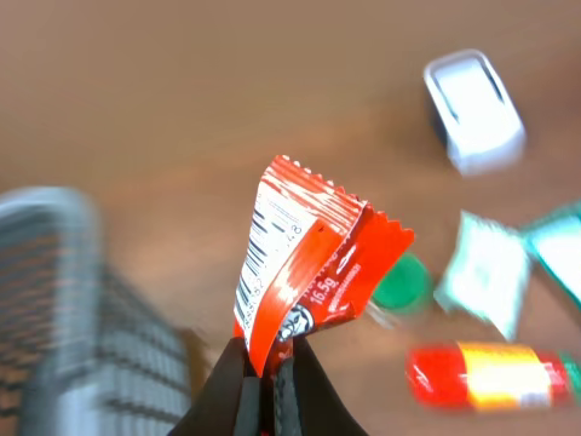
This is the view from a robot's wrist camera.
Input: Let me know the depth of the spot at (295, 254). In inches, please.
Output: around 3.4 in
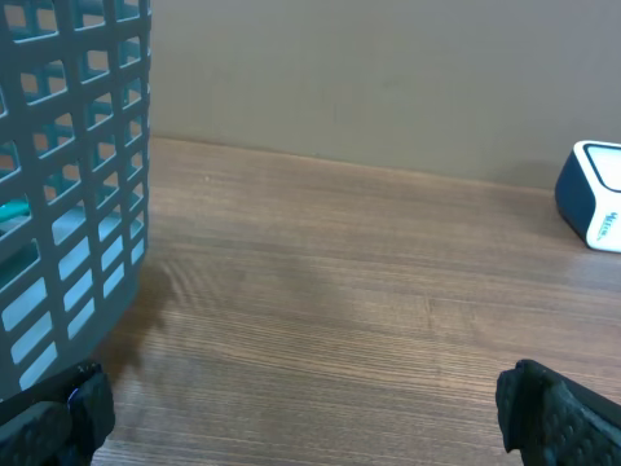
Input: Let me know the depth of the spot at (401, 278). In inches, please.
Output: around 15.5 in
